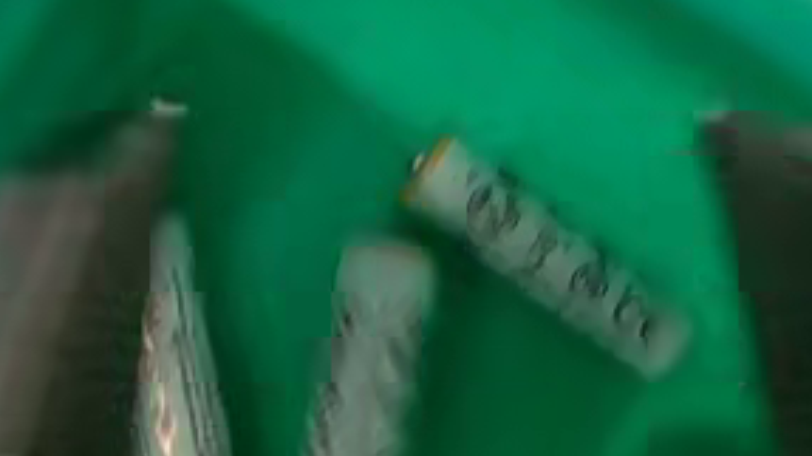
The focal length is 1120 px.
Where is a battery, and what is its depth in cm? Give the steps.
Pixel: (564, 270)
Edges: (420, 161), (680, 352)
Size in the image = √((680 - 420)² + (352 - 161)²) = 323 px
Real size ≈ 5.2 cm
Depth = focal length × real size / size in the image = 1120 × 5.2 / 323 = 18.0 cm
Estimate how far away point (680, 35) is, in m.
0.124
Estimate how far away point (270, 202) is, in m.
0.181
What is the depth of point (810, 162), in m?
0.082
